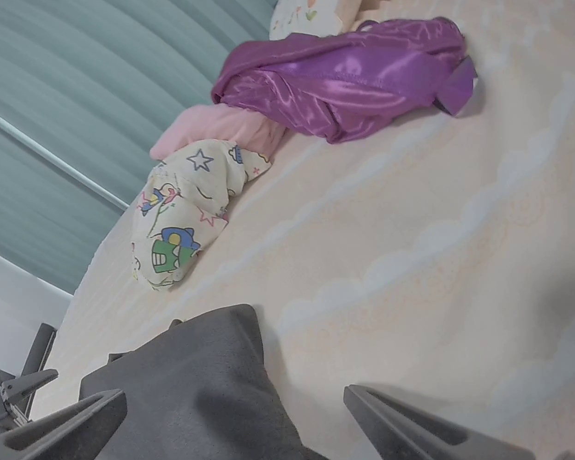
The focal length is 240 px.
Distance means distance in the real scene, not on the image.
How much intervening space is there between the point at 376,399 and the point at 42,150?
6.792 ft

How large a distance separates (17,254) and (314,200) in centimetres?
296.4

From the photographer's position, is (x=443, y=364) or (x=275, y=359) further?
(x=275, y=359)

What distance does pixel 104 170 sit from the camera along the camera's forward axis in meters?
1.358

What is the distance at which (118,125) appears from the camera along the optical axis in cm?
123.2

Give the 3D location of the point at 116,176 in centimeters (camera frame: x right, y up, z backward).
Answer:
(-116.4, 43.0, -141.5)

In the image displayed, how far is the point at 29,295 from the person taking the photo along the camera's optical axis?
1473 mm

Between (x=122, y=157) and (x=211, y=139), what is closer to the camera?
(x=211, y=139)

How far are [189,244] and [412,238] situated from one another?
19.7 centimetres

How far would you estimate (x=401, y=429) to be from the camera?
54 millimetres

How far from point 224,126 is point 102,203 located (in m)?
1.811

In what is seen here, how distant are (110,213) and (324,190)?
6.425 feet

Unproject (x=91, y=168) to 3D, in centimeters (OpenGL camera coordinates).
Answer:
(-132.6, 49.6, -131.6)

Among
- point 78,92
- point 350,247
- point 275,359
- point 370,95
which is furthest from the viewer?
point 78,92

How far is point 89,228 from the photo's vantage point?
1.566 metres

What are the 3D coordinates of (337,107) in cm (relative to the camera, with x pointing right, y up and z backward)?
(4.3, 9.9, -19.2)

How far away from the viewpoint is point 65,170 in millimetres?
1241

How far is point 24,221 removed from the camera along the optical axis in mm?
1305

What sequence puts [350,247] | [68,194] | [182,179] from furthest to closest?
[68,194]
[182,179]
[350,247]

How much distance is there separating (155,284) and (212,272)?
69 millimetres

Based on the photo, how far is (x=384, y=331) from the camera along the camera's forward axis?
0.331 ft

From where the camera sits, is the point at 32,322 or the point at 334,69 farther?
the point at 32,322

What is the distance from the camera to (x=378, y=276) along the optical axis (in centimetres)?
12.0
